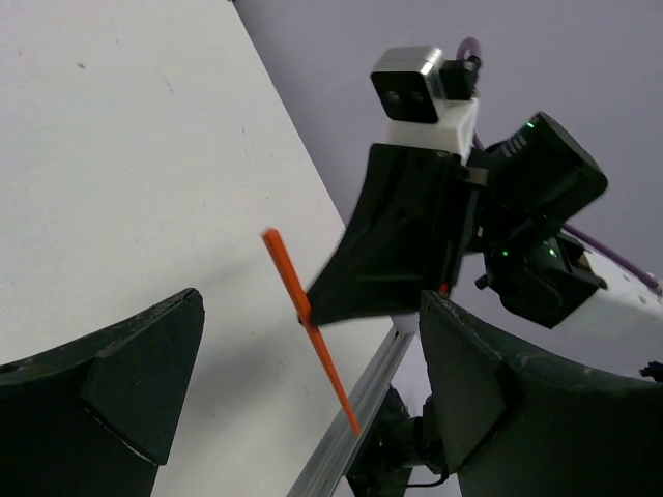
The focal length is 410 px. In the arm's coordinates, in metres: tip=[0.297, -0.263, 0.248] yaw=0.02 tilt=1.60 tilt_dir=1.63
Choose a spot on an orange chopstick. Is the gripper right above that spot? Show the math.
Orange chopstick: at (272, 240)
Going straight down, the gripper lands at: (18, 425)
Error right in the picture ≈ 0.003 m
Error up in the picture ≈ 0.045 m
Picture right, in the arm's axes = (cos(yaw), sin(yaw)) = (cos(0.02), sin(0.02)) = (1.000, 0.020)
Picture up, in the arm's axes = (-sin(yaw), cos(yaw)) = (-0.020, 1.000)
Move = error right · picture right + error up · picture up = 0.003 · (1.000, 0.020) + 0.045 · (-0.020, 1.000) = (0.002, 0.045) m
Goal = tip + move = (0.297, -0.263) + (0.002, 0.045) = (0.299, -0.218) m
Length of the move = √(0.002² + 0.045²) = 0.045 m
Lined up (within 0.02 m)? 0.045 ≥ 0.02, so no
